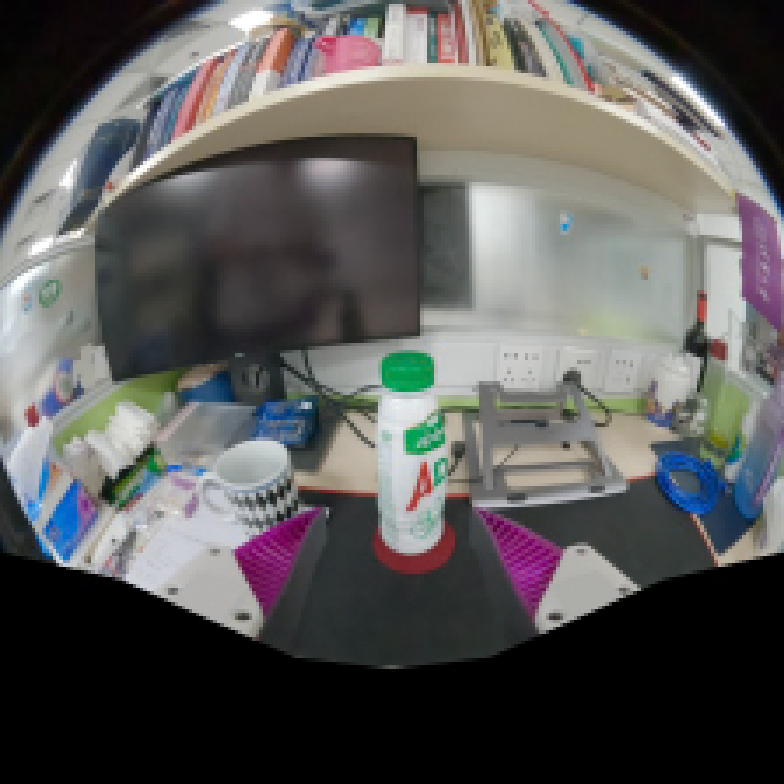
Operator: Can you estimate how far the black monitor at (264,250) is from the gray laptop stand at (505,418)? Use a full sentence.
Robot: A string stretched from the gray laptop stand at (505,418) to the black monitor at (264,250) would measure 0.442m.
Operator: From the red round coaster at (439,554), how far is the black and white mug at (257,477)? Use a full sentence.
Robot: The vector from the red round coaster at (439,554) to the black and white mug at (257,477) has a length of 0.215m.
